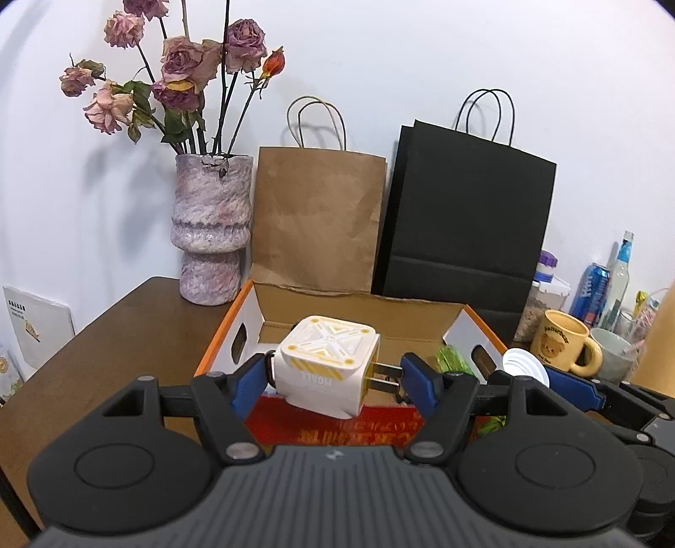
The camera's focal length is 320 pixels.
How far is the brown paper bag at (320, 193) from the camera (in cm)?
51.6
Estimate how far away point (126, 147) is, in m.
0.499
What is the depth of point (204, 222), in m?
0.420
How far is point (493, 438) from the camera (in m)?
0.059
